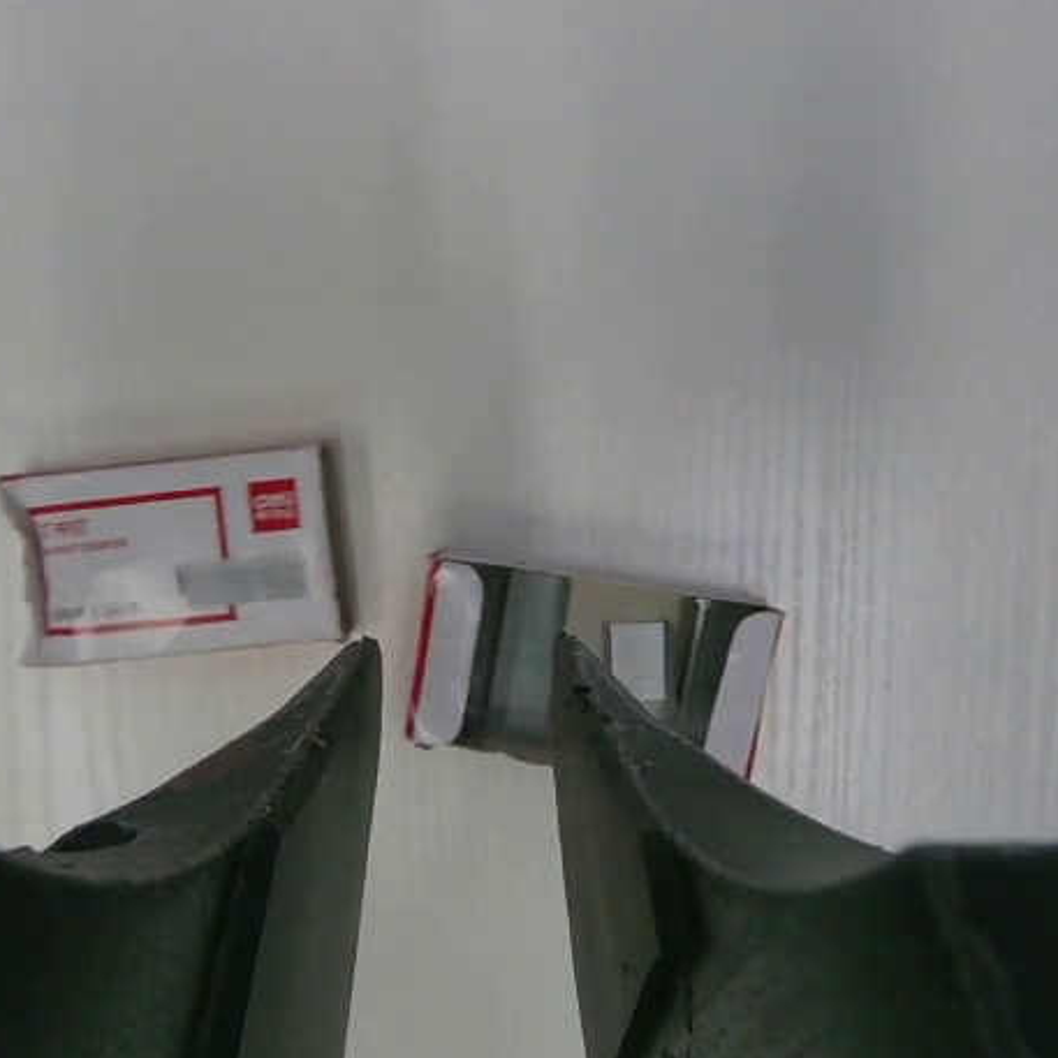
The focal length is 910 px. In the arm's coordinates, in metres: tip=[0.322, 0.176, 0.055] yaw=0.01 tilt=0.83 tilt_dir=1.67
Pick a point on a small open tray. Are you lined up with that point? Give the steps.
Small open tray: at (593, 621)
Spot straight below the gripper: (482, 630)
Offset right in the picture ≈ 0.021 m
Offset up in the picture ≈ 0.002 m
Picture right, in the arm's axes = (cos(yaw), sin(yaw)) = (cos(0.01), sin(0.01)) = (1.000, 0.010)
Picture up, in the arm's axes = (-sin(yaw), cos(yaw)) = (-0.010, 1.000)
Move = offset right × picture right + offset up × picture up = 0.021 × (1.000, 0.010) + 0.002 × (-0.010, 1.000) = (0.021, 0.002) m
Goal = tip + move = (0.322, 0.176) + (0.021, 0.002) = (0.343, 0.178) m
Length of the move = √(0.021² + 0.002²) = 0.021 m
Lined up (within 0.02 m)? 0.021 ≥ 0.02, so no
